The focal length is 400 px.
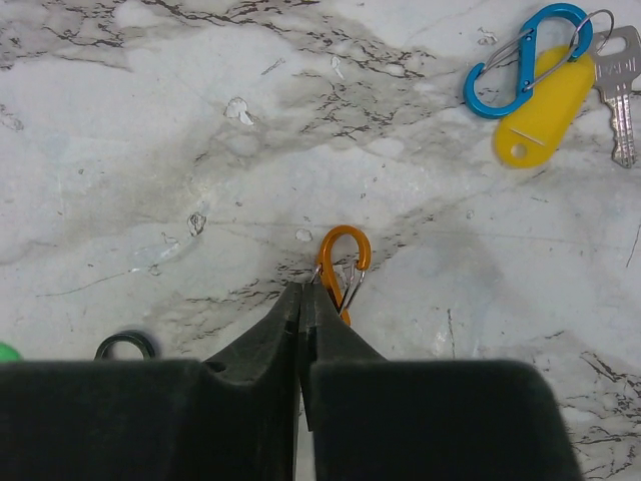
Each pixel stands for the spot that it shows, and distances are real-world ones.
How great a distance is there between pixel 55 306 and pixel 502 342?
0.595 feet

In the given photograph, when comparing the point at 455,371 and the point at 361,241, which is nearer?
the point at 455,371

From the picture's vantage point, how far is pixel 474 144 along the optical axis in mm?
153

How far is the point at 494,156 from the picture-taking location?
0.505 feet

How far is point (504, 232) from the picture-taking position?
15.8 cm

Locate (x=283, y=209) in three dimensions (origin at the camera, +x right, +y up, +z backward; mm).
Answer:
(-15, 13, -153)

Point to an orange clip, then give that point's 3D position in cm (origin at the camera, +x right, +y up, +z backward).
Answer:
[344, 260], at (0.9, -0.7, -15.6)

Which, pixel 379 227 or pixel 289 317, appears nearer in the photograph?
pixel 289 317

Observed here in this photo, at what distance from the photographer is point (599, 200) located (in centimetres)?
15.8

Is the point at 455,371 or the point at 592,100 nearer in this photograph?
the point at 455,371

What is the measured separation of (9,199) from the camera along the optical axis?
0.15 metres

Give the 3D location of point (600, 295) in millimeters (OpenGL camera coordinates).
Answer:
(116, -22, -163)

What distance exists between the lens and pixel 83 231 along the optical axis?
15.1cm

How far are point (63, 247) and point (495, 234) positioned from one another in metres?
0.17

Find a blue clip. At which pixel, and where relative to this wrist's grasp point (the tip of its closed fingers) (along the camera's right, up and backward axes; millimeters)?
(525, 60), offset (81, 85, 7)

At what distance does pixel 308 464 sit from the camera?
74mm

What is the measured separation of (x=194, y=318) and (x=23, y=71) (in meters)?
0.11

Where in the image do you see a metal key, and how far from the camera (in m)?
(621, 91), 0.152 m

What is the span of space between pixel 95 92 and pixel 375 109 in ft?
0.34

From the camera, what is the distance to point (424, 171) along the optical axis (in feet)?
0.50
